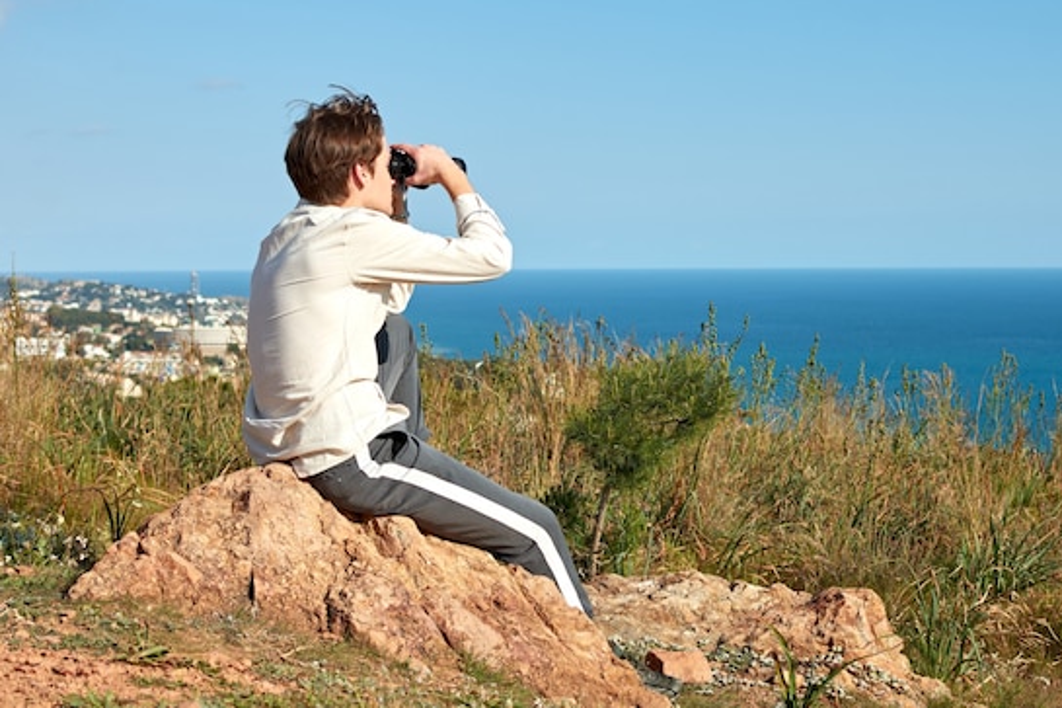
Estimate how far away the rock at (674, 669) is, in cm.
481.2
